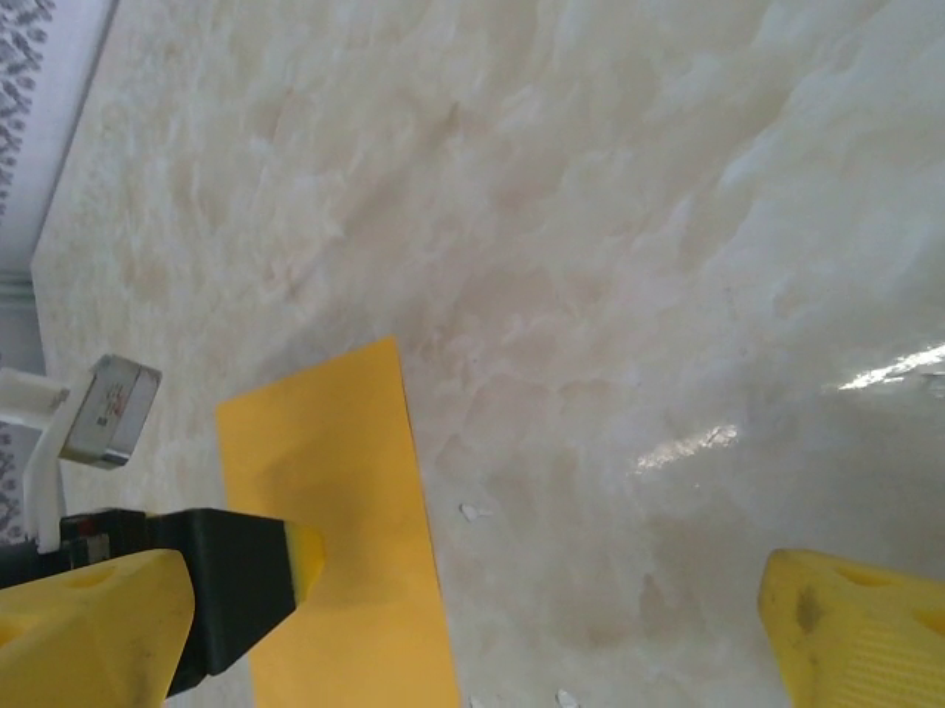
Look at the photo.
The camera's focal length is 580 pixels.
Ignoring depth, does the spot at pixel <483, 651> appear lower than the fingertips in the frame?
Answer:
Yes.
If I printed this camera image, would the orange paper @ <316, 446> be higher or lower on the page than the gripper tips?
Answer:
Higher.
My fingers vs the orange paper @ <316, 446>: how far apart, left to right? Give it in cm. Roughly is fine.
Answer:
8 cm left.
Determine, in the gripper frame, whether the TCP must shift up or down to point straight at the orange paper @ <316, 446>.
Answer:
Down.
